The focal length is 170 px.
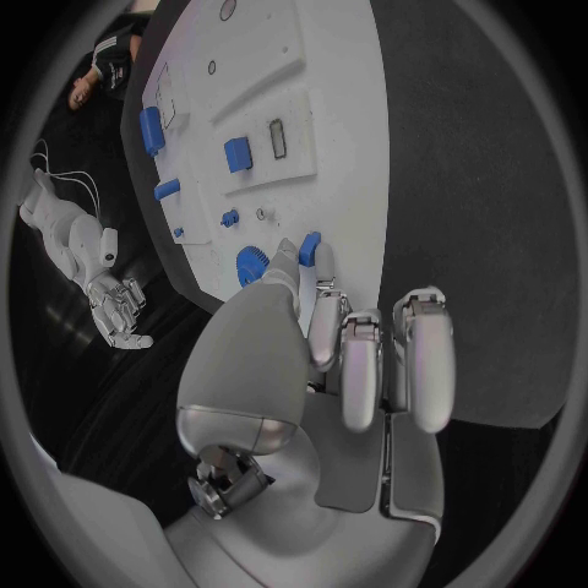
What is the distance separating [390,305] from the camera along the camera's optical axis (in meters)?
0.136

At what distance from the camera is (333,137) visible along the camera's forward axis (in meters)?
0.092

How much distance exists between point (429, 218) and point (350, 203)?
0.057 meters

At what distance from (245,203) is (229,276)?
120 millimetres

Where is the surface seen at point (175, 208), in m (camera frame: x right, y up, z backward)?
(-0.201, 0.117, -0.222)

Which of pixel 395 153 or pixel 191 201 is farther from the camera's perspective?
pixel 191 201

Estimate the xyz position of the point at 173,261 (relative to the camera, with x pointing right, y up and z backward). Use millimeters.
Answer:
(-352, 80, -400)

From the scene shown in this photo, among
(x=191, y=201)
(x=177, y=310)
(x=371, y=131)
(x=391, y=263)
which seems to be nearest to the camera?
(x=371, y=131)

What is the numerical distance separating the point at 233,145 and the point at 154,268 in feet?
4.005

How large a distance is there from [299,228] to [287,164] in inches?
1.83

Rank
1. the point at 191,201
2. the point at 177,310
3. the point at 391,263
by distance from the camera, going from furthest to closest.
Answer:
the point at 177,310 → the point at 191,201 → the point at 391,263

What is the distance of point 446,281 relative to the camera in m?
0.098

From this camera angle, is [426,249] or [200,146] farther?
[200,146]

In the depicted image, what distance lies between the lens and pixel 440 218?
0.082 meters

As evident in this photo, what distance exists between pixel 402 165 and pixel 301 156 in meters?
0.068

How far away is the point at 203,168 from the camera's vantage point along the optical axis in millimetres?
165

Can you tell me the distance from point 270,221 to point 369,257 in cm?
9.7

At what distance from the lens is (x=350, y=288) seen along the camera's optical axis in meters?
0.148

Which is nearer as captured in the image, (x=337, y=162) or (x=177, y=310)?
(x=337, y=162)

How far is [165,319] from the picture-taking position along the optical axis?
0.962 metres

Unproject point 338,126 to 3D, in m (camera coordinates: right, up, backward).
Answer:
(0.028, 0.089, -0.086)

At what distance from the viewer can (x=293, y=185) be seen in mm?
126

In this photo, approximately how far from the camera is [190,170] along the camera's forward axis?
0.566 feet
